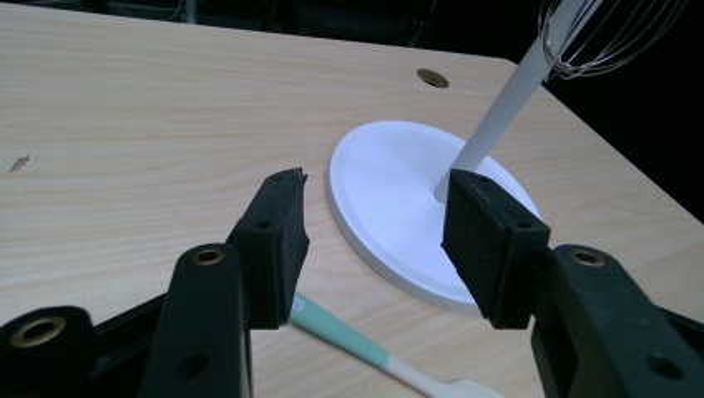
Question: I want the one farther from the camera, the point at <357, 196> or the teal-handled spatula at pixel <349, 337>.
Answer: point at <357, 196>

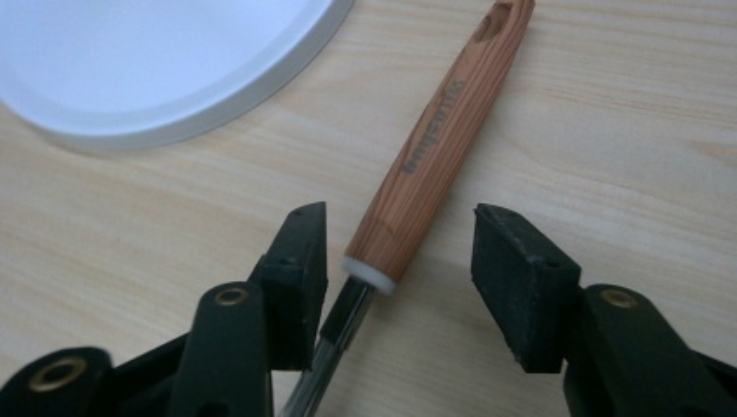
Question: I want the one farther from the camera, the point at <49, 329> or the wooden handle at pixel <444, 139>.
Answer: point at <49, 329>

